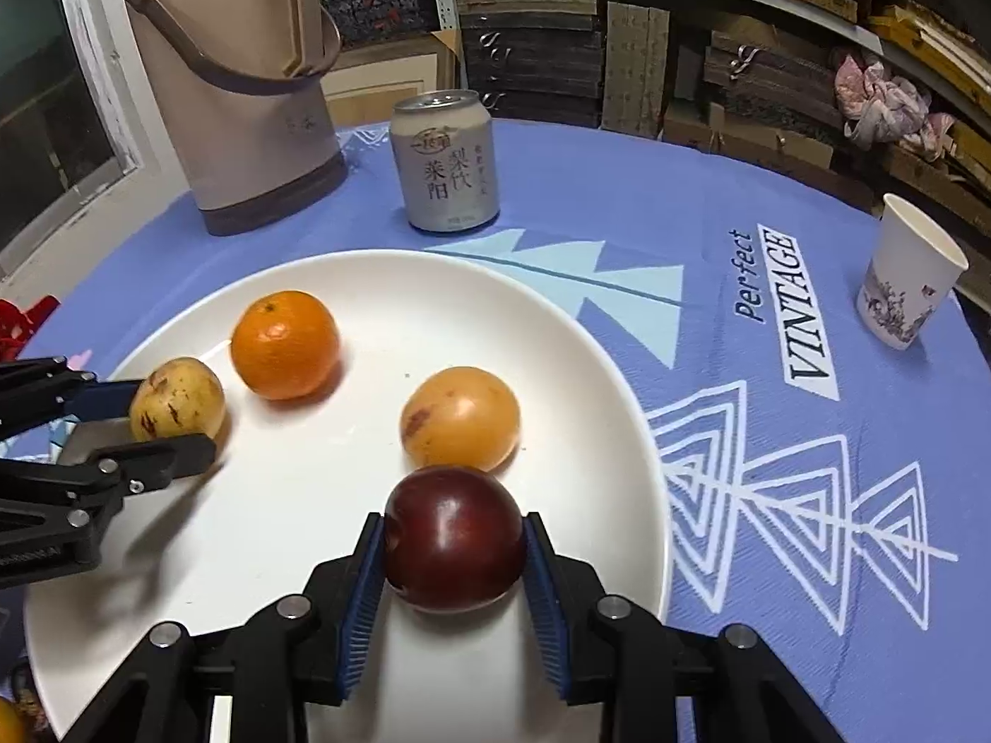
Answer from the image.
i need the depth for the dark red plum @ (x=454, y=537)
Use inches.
That's 4 inches.

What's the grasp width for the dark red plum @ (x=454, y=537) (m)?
Somewhere near 0.03 metres.

